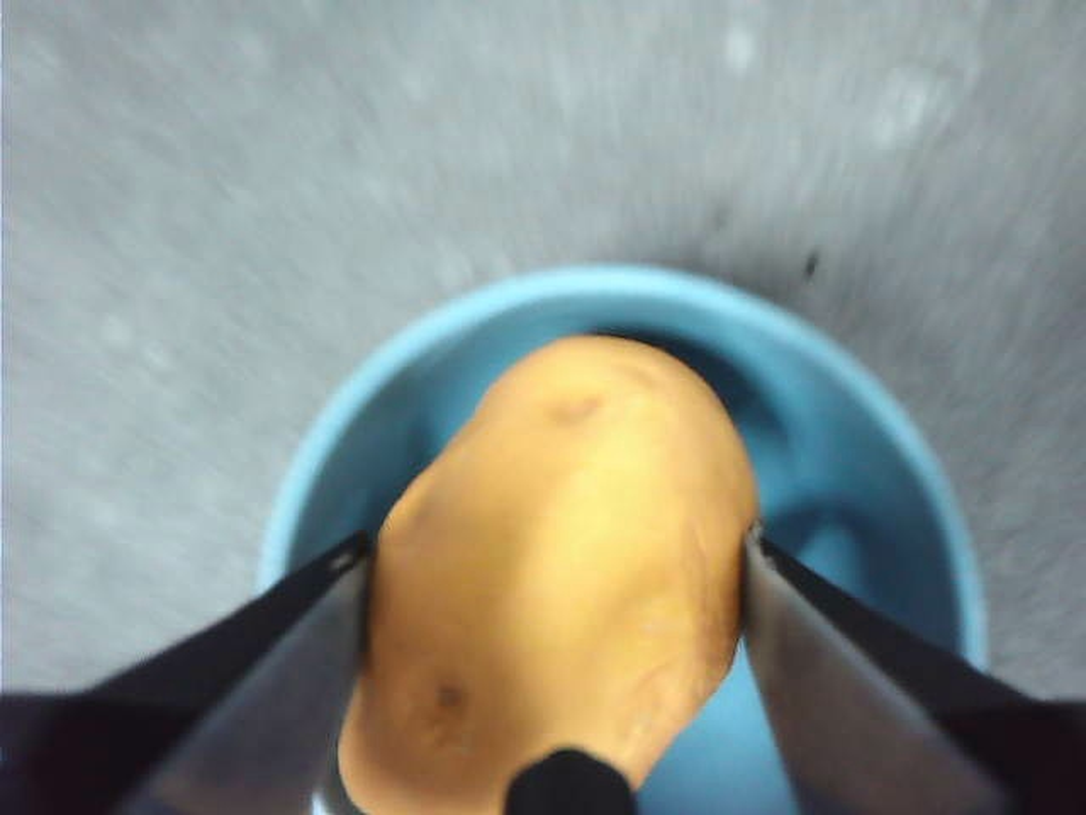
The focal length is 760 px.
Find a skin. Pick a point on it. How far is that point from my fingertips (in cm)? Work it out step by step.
Where the fingertips would meet: at (556, 552), depth ≈ 13.4 cm
Skin: at (555, 584), depth ≈ 10.1 cm
Ahead = object depth − fingertip depth = 10.1 − 13.4 = -3.3 cm
Right of the fingertips ≈ 0.0 cm
Down from the fingertips ≈ -0.2 cm
Distance = √(ahead² + right² + down²) = √((-3.3)² + 0.0² + (-0.2)²) = 3.3 cm
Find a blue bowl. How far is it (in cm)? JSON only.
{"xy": [857, 500], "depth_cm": 14.9}
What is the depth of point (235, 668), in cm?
8.6
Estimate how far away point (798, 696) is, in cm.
10.6
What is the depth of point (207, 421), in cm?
20.2
